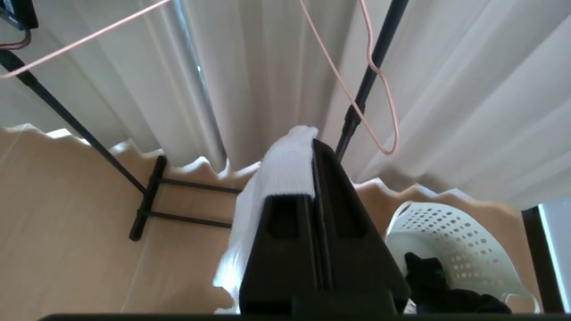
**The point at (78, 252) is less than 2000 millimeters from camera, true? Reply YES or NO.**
YES.

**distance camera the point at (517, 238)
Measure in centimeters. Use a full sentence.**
The point at (517, 238) sits 128.1 centimeters from the camera.

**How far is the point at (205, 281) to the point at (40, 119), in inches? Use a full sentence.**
The distance from the point at (205, 281) to the point at (40, 119) is 41.4 inches.

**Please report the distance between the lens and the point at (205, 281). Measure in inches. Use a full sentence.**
From the viewpoint of this photo, the point at (205, 281) is 46.3 inches away.

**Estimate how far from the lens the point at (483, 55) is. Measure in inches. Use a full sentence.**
From the lens, the point at (483, 55) is about 26.2 inches away.

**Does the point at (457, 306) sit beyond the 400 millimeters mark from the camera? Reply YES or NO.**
YES.

